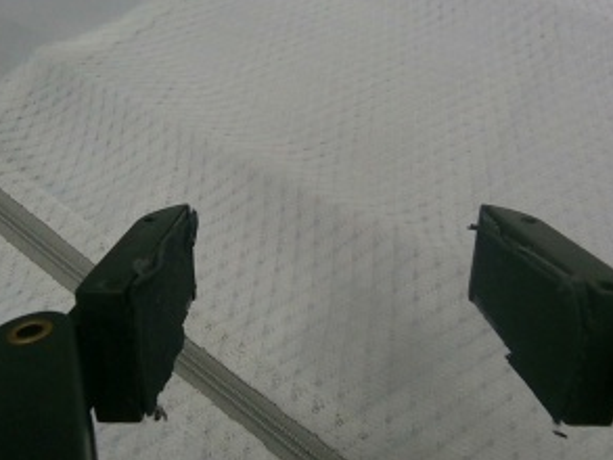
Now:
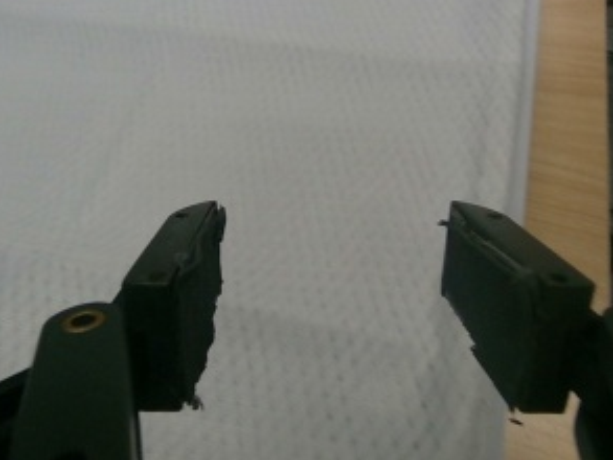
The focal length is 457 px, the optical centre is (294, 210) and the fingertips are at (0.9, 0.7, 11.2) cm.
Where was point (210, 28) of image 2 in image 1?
[605, 16]
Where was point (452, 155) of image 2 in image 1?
out of view
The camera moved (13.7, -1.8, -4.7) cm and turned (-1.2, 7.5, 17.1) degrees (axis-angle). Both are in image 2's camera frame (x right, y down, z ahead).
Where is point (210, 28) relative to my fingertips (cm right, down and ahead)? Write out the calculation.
Match in image 1: (605, 16)
Lens distortion: small
Without the rotation = (605, 16) rotated by (1.2, -7.5, -17.1) degrees = (462, -52)
Disparity in x = 462 - 210 = 252 px
Pixels from centre = 462 - 294 = 168 px
Depth = (focal length * move right - pixels from centre * move ahead) / disparity = (457 * 13.7 - 168 * (-4.7)) / 252 = (6260.9 - (-789.6)) / 252 = 7050.5 / 252 = 28.0 cm
Right of the camera ≈ -5.2 cm
Down from the camera ≈ -11.3 cm
From the fingertips = (right, down, depth) - fingertips = (-5.2, -11.3, 28.0) - (0.9, 0.7, 11.2) = (-6.1, -12.0, 16.8) cm
Would the fingertips close on that exact spot? no
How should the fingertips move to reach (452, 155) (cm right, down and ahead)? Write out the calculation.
Match in image 1: out of view, so can't triangulate
Estimated depth ≈ 21.3 cm
Right of the camera = (x - centre x) * depth / focal length = (452 - 294) * 21.3 / 457 = 7.4 cm
Down from the camera = (y - centre y) * depth / focal length = (155 - 210) * 21.3 / 457 = -2.6 cm
From the fingertips = (right, down, depth) - fingertips = (7.4, -2.6, 21.3) - (0.9, 0.7, 11.2) = (6.5, -3.3, 10.1) cm
Would the fingertips close on that exact spot? no
